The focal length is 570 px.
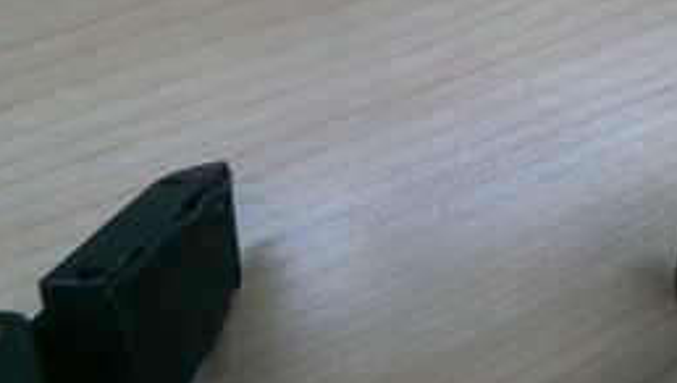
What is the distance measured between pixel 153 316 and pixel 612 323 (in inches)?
2.93

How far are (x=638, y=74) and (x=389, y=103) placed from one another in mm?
55

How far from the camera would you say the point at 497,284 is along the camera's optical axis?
101 mm

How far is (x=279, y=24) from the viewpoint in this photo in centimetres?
13.2

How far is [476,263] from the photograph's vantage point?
0.103 meters

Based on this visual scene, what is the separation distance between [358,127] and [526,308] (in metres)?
0.049

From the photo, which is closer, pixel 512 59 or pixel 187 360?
pixel 187 360

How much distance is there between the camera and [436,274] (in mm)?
103

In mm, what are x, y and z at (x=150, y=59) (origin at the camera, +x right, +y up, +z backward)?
(-41, 30, -131)

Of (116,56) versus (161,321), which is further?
(116,56)

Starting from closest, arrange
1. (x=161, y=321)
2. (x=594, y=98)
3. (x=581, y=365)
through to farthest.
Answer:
1. (x=161, y=321)
2. (x=581, y=365)
3. (x=594, y=98)

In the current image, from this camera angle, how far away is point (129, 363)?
6.6 cm

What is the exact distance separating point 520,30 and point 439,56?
2.0 cm

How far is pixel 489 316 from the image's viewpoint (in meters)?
0.099

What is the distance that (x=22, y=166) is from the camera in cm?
12.2

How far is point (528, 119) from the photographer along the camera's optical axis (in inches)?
4.52

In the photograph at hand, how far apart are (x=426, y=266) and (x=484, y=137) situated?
1.18 inches

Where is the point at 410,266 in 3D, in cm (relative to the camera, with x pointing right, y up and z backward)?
(1.3, -1.4, -10.4)

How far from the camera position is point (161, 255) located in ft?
0.233

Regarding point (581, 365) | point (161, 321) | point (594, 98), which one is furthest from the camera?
point (594, 98)

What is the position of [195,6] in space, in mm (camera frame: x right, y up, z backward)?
(-33, 44, -137)

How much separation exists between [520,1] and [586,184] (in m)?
0.049

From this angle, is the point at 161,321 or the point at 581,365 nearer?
the point at 161,321
